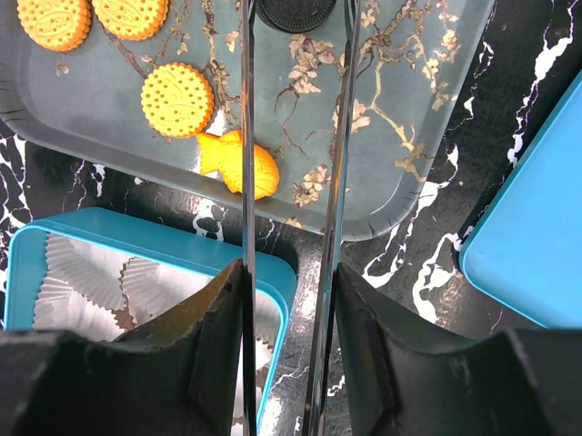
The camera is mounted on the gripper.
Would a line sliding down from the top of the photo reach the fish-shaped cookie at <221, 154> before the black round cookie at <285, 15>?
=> no
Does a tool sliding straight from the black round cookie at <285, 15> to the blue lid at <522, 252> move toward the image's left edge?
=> no
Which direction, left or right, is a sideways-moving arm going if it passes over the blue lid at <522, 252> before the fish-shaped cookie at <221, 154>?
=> left
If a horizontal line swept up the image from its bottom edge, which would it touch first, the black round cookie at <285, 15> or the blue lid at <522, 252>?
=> the blue lid
